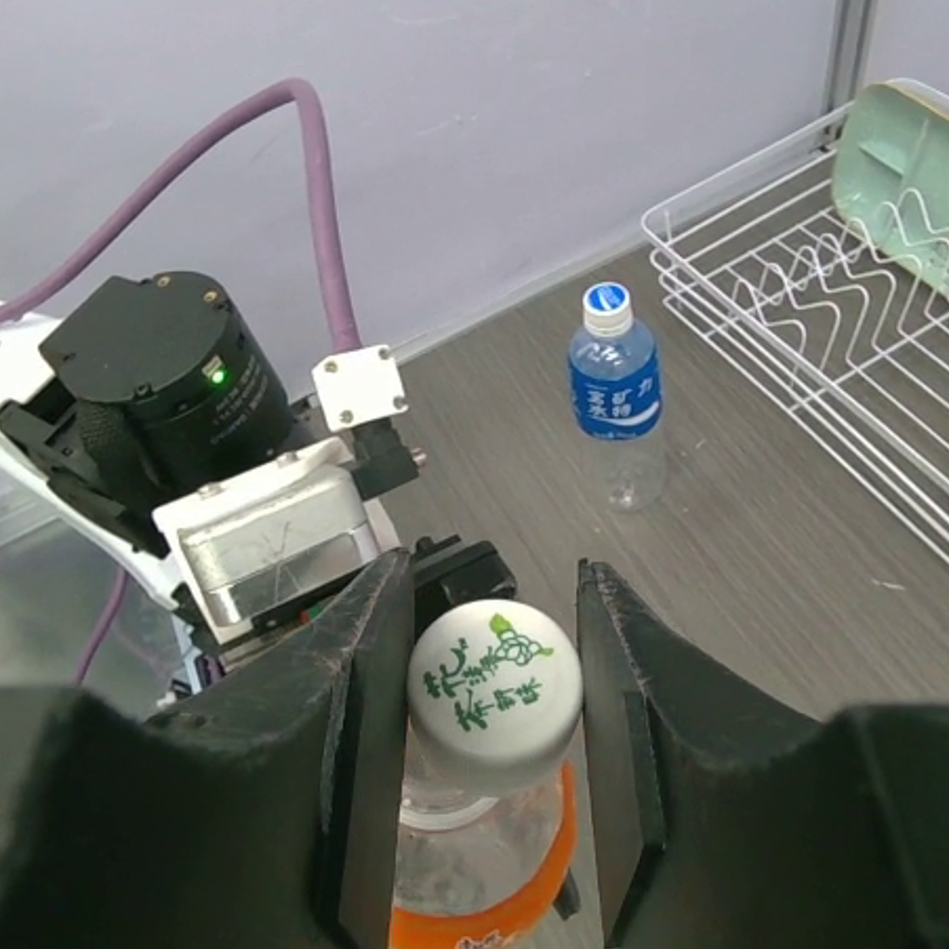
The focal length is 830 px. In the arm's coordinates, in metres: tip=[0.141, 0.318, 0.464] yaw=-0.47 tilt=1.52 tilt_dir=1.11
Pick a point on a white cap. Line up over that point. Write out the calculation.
White cap: at (495, 668)
Where the gripper would land: (635, 941)
Offset right in the image ≈ 0.002 m
Offset up in the image ≈ -0.024 m, after correcting for the viewing angle (in raw pixels, the point is above the landing spot)
Image right, in the arm's axes = (cos(yaw), sin(yaw)) = (cos(-0.47), sin(-0.47)) = (0.892, -0.453)
Image up, in the arm's axes = (-sin(yaw), cos(yaw)) = (0.453, 0.892)
Move = offset right × image right + offset up × image up = 0.002 × (0.892, -0.453) + (-0.024) × (0.453, 0.892) = (-0.009, -0.022) m
Goal = tip + move = (0.141, 0.318) + (-0.009, -0.022) = (0.132, 0.296) m
Distance to move = √((-0.009)² + (-0.022)²) = 0.024 m
Lined up already (within 0.02 m)? 0.024 ≥ 0.02, so no
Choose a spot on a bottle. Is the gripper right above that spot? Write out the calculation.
Bottle: at (611, 352)
Where the gripper would land: (635, 941)
Offset right in the image ≈ 0.019 m, after correcting for the viewing angle (in raw pixels, the point is left of the landing spot)
Offset up in the image ≈ 0.315 m
Image right, in the arm's axes = (cos(yaw), sin(yaw)) = (cos(-0.47), sin(-0.47)) = (0.892, -0.453)
Image up, in the arm's axes = (-sin(yaw), cos(yaw)) = (0.453, 0.892)
Move = offset right × image right + offset up × image up = 0.019 × (0.892, -0.453) + 0.315 × (0.453, 0.892) = (0.160, 0.272) m
Goal = tip + move = (0.141, 0.318) + (0.160, 0.272) = (0.301, 0.590) m
Distance to move = √(0.160² + 0.272²) = 0.316 m
Lined up (within 0.02 m)? 0.316 ≥ 0.02, so no
